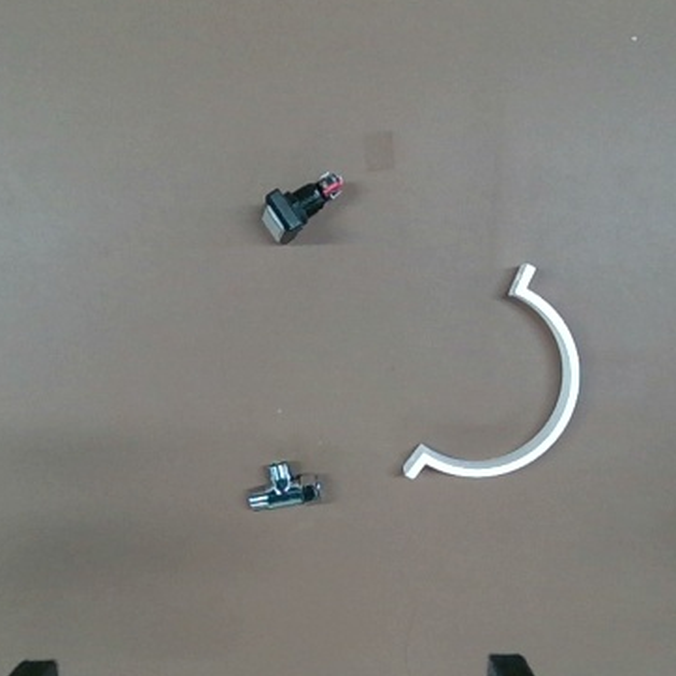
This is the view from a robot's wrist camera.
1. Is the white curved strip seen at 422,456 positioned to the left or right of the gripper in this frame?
right
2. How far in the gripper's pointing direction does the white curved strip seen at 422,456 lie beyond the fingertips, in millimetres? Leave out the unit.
424
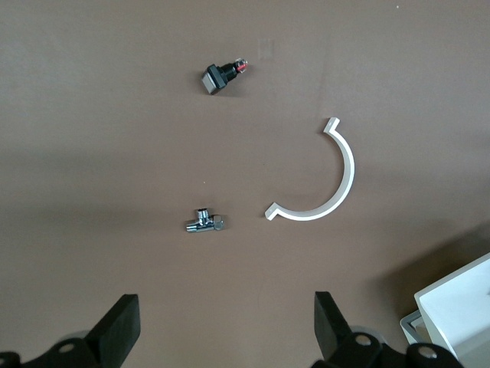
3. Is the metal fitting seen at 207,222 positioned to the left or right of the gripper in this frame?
left
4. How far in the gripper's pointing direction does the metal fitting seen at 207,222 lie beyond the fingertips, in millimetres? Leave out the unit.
313
